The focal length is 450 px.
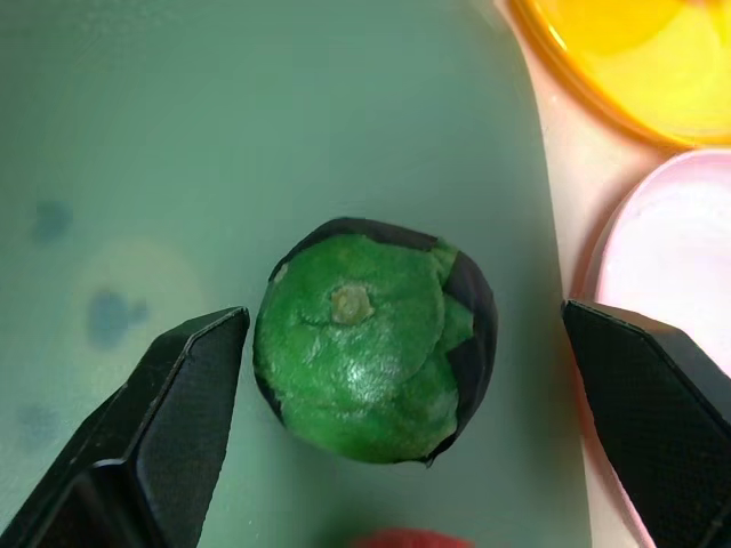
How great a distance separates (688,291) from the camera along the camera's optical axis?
203mm

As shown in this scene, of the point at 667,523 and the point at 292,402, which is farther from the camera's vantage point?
the point at 292,402

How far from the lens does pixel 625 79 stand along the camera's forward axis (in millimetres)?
208

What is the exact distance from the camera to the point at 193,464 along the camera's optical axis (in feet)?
0.236

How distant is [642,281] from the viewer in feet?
0.635

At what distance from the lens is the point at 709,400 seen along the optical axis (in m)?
0.062

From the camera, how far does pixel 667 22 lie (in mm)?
234

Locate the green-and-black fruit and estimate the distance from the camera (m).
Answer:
[372,339], 0.090 m

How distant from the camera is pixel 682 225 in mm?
209

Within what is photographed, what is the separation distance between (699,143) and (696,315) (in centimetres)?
8.4

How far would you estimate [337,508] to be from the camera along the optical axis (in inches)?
4.79

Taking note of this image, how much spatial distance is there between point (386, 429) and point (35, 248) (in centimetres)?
10.7

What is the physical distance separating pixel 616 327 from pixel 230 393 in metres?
0.075

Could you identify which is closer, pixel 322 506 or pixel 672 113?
pixel 322 506

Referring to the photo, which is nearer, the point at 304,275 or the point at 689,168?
the point at 304,275

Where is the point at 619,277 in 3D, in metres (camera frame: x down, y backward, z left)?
(0.002, -0.189, -0.110)

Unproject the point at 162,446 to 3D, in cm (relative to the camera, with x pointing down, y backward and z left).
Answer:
(2.5, -6.3, 2.8)

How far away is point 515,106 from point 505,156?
2.6 centimetres
